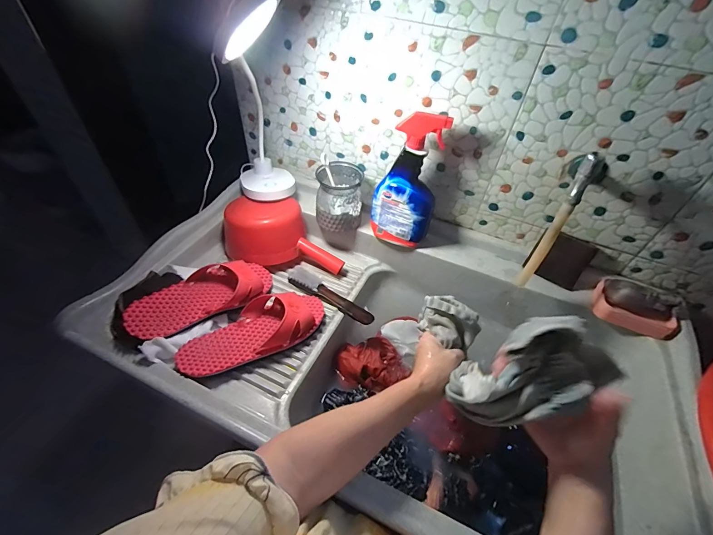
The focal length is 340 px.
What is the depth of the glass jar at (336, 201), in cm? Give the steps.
Opposite edges: (339, 160), (339, 232)
Real size across the line of sight ≈ 16.1 cm
Size in the image = 232 − 160 = 72 px
Depth = focal length × real size / size in the image = 340 × 16.1 / 72 = 76.0 cm
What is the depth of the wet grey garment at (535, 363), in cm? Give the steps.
Opposite edges: (421, 330), (615, 362)
Real size across the line of sight ≈ 26.3 cm
Size in the image = √((615 − 421)² + (362 − 330)²) = 197 px
Depth = focal length × real size / size in the image = 340 × 26.3 / 197 = 45.4 cm
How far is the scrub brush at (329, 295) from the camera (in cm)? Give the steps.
Opposite edges: (288, 270), (370, 323)
Real size across the line of sight ≈ 20.4 cm
Size in the image = √((370 − 288)² + (323 − 270)²) = 98 px
Depth = focal length × real size / size in the image = 340 × 20.4 / 98 = 70.8 cm
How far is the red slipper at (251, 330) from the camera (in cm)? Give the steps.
Opposite edges: (174, 361), (323, 305)
Real size across the line of sight ≈ 28.1 cm
Size in the image = √((323 − 174)² + (361 − 305)²) = 159 px
Depth = focal length × real size / size in the image = 340 × 28.1 / 159 = 60.1 cm
